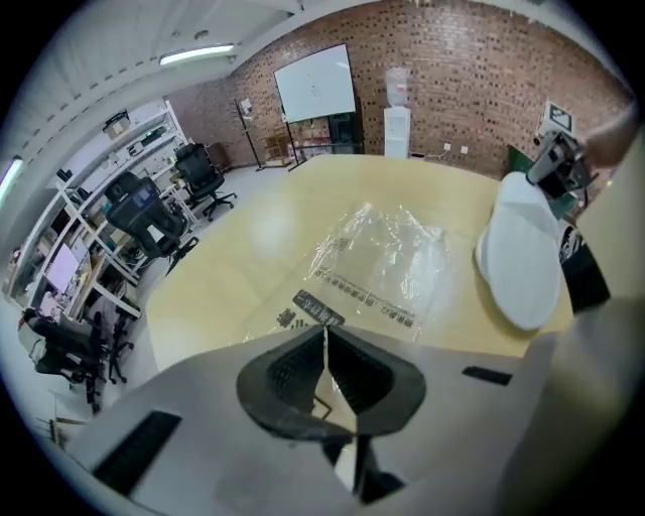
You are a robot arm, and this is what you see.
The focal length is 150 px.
1. What's the range from the camera to the spot at pixel (185,221)?
(a) 61.2 centimetres
(b) 129.4 centimetres
b
2. Would the bag at (378,264) be more than 40 centimetres from the camera in this shot?
(a) Yes
(b) No
b
3. distance from the bag at (378,264) to the spot at pixel (331,149)?
(a) 113.8 centimetres
(b) 250.1 centimetres
(c) 168.7 centimetres
b
4. If I'm looking through this camera, how far away is the spot at pixel (194,273)?
(a) 12.1 centimetres
(b) 18.9 centimetres
(c) 29.6 centimetres
(d) 46.4 centimetres
b
